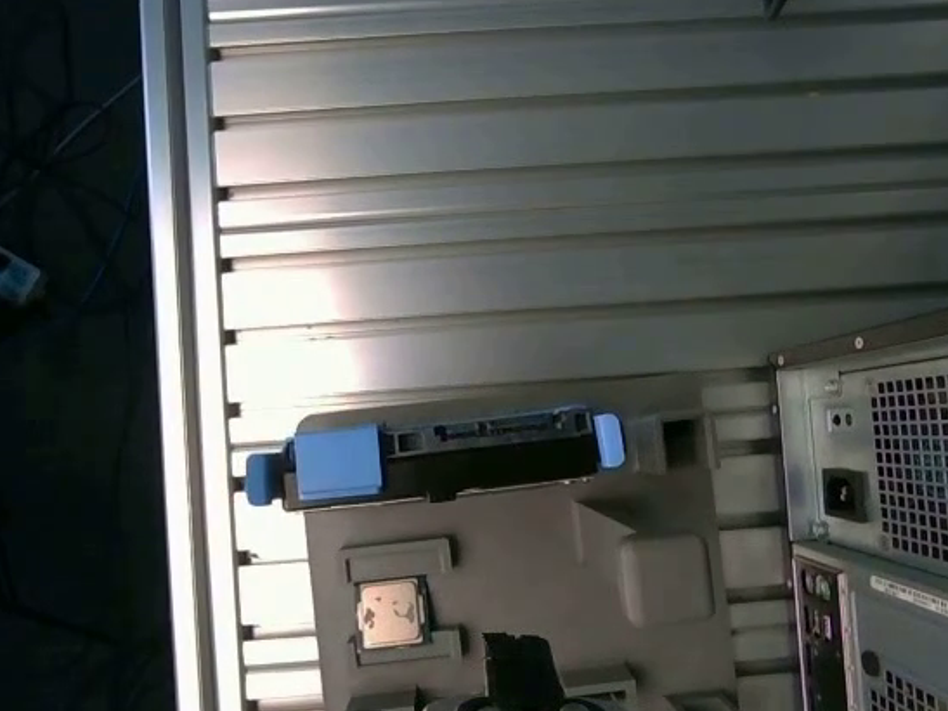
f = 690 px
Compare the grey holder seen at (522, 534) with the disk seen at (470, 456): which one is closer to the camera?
the disk
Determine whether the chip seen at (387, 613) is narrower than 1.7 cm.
no
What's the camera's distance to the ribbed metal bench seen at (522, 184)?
38.0 cm
